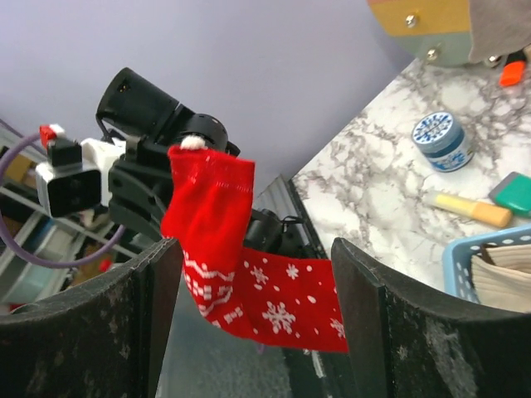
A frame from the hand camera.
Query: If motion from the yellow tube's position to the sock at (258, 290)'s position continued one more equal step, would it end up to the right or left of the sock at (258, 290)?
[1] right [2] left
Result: 2
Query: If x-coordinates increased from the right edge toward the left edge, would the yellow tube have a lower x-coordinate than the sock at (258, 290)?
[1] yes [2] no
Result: 1
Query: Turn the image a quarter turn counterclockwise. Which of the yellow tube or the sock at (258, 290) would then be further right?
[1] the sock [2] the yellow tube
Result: 1
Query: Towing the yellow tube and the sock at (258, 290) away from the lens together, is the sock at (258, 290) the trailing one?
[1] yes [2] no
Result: 1
